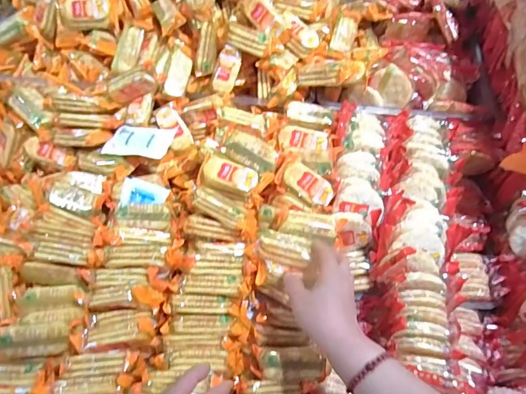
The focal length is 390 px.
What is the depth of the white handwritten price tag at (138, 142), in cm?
55.4
